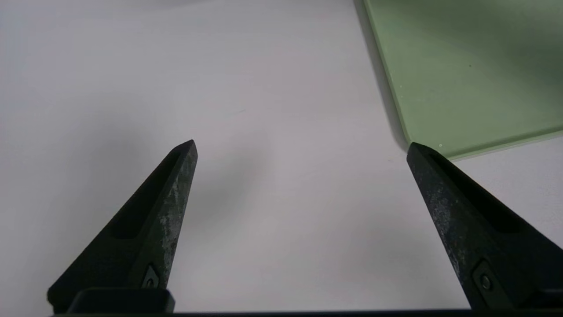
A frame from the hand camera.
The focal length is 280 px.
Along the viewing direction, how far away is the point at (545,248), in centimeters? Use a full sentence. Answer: The distance between the lens and the point at (545,248) is 7.1 centimeters.
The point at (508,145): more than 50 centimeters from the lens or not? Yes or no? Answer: No
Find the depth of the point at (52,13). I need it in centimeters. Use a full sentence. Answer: The estimated depth of the point at (52,13) from the camera is 30.4 centimeters.
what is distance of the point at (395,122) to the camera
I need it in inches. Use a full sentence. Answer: The z-distance from the camera to the point at (395,122) is 10.9 inches.
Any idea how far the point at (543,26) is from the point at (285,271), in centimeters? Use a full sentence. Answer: The point at (285,271) lies at a distance from the point at (543,26) of about 35.4 centimeters.
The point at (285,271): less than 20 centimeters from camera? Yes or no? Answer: No
